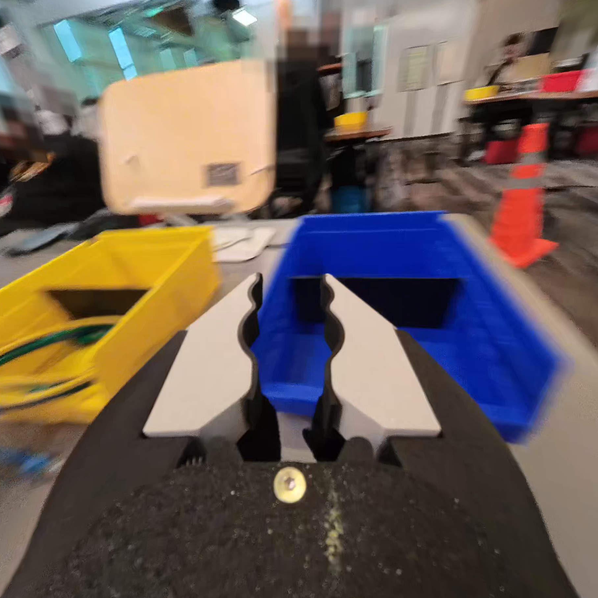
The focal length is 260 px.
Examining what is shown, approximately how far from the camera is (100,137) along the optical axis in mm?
508

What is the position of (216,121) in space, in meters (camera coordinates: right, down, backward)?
(-0.141, -0.300, -0.450)

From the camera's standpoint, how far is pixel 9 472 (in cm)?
23.7

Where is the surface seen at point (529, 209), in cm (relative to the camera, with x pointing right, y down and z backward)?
(125.3, -48.4, -146.9)

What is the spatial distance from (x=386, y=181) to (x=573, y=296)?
1.476 metres

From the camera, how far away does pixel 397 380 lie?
0.246ft

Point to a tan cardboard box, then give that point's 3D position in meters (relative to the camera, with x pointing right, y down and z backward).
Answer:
[184,135], at (-0.203, -0.289, -0.467)

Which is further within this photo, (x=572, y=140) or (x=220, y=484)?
(x=572, y=140)

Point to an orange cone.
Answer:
(521, 199)

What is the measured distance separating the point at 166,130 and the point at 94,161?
1.085 metres

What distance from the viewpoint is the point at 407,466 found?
5.6 cm

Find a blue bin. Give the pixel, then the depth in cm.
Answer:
(490, 356), 23.1 cm

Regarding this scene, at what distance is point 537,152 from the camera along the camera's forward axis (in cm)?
132.6

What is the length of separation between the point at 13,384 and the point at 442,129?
6446 millimetres

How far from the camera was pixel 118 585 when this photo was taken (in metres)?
0.038

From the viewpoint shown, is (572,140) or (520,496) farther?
(572,140)

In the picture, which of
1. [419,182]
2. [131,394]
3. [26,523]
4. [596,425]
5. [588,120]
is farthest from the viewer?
[588,120]

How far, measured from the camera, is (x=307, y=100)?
1.513m

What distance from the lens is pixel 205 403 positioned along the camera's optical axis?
6.8 centimetres

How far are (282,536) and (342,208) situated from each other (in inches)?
98.21
